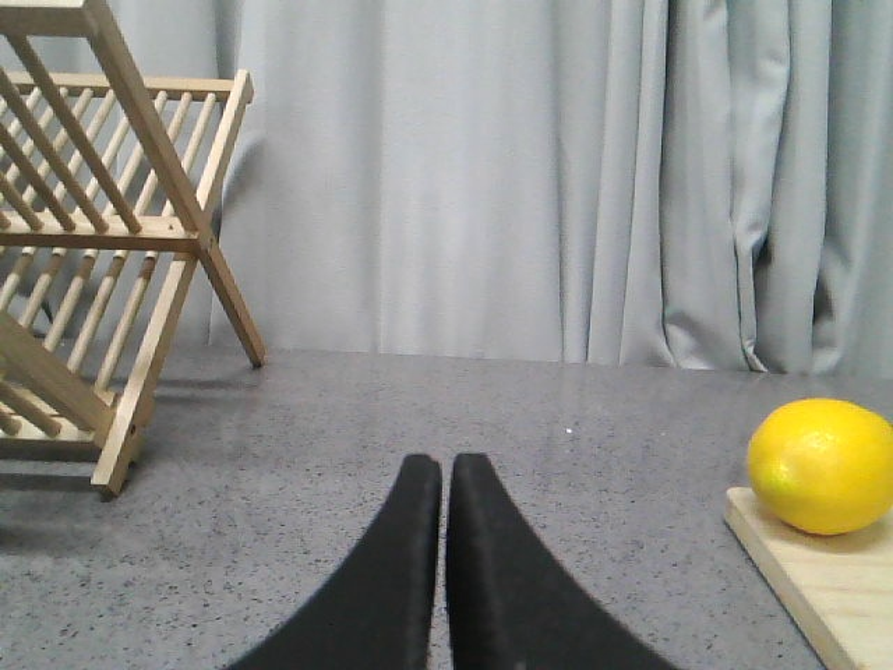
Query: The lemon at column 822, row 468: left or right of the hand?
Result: right
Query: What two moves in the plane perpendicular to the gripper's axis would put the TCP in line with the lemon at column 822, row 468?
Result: right: 0.176 metres, down: 0.111 metres
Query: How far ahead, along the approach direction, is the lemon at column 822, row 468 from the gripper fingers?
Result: 0.175 metres
